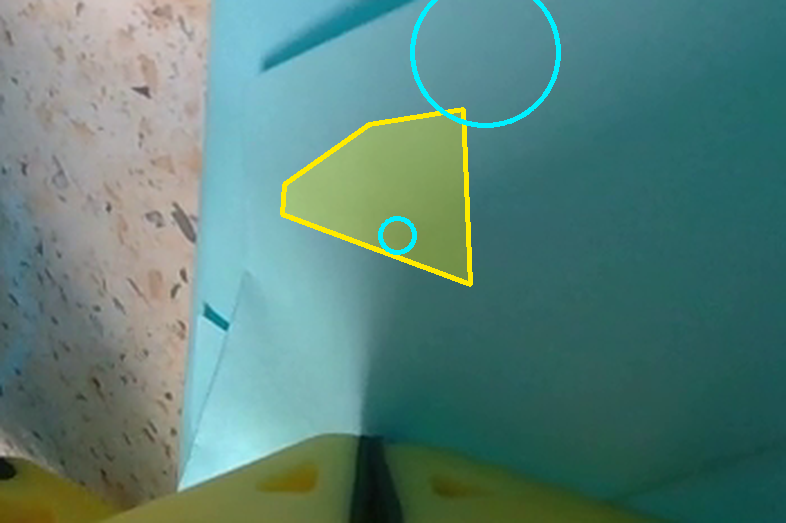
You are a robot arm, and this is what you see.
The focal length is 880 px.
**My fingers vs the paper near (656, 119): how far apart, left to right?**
right by 1.7 cm

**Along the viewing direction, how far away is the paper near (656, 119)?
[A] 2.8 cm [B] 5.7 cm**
B

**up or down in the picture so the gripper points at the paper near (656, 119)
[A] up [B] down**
A

